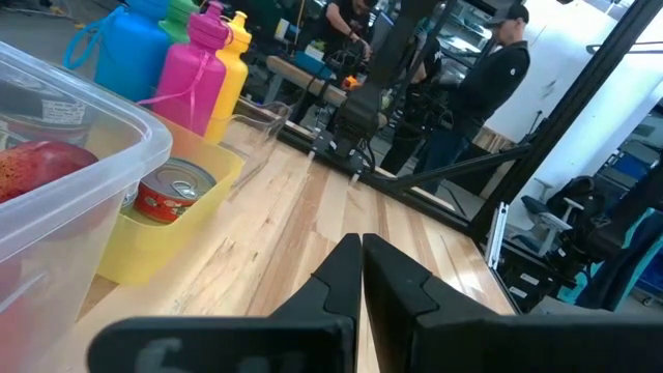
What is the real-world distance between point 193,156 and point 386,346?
379 millimetres

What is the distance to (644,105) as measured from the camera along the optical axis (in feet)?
12.778

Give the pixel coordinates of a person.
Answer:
[509,73]

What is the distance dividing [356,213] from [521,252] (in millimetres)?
459

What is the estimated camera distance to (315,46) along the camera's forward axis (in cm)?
261.6

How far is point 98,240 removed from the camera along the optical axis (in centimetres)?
17.3

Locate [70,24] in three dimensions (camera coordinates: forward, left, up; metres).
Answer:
(3.471, 2.751, 1.733)

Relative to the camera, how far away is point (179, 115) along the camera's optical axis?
1.353ft

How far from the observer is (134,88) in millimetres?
428

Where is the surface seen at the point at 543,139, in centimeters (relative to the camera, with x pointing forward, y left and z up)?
(67.6, -42.7, 10.3)

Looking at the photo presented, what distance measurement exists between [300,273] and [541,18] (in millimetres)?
5847

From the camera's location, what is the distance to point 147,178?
1.111 feet

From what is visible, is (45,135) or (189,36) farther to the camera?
(189,36)

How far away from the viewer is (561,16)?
458.6 cm

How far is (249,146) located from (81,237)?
480 mm

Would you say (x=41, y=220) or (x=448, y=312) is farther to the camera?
(x=41, y=220)

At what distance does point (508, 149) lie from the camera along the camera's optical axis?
0.706m

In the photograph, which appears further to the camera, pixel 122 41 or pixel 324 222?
pixel 324 222
